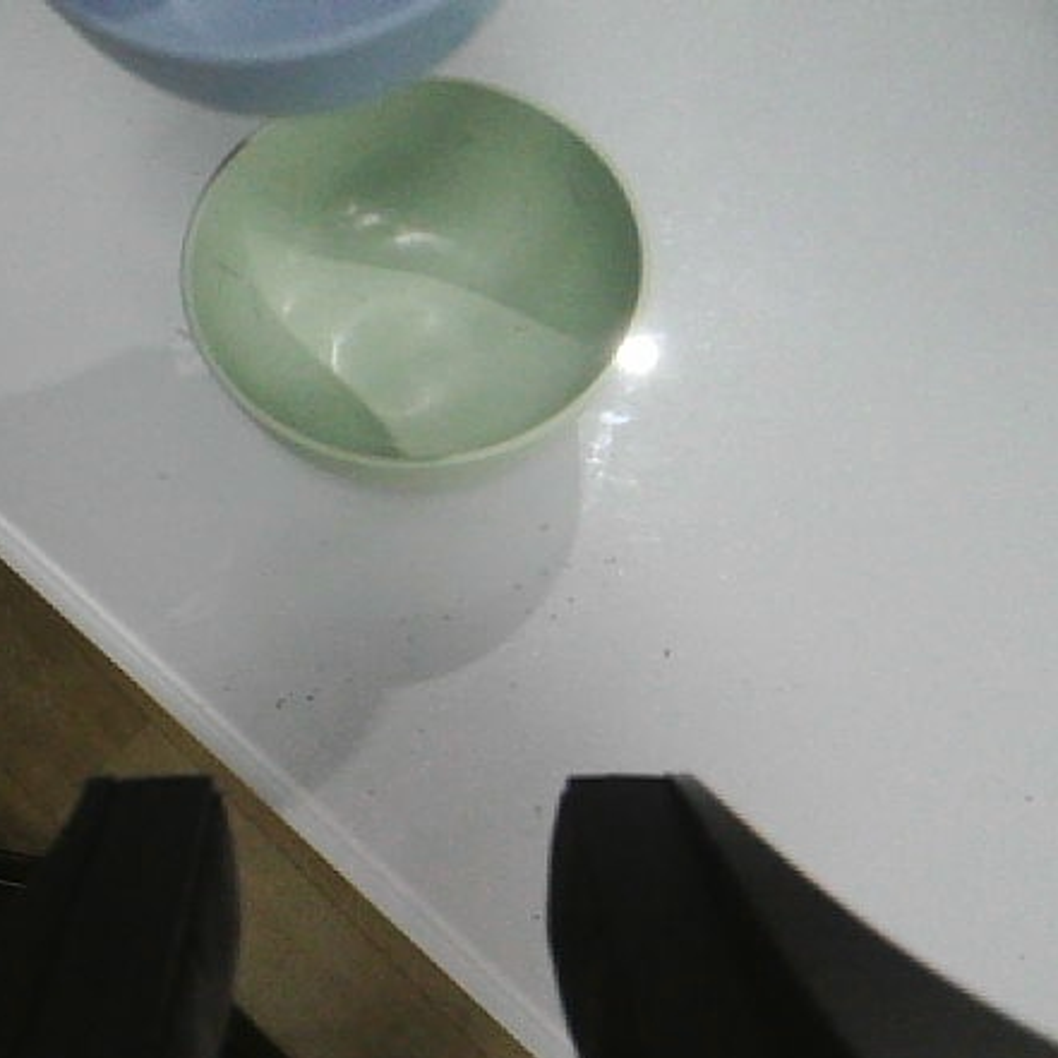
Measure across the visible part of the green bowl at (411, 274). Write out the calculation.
Physical size ≈ 12.7 cm
Edges: (196, 338), (635, 223)
Size in pixels = √((635 − 196)² + (338 − 223)²) = 454 px
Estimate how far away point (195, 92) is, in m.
0.26
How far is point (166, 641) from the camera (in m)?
0.36
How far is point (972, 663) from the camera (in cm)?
34.9
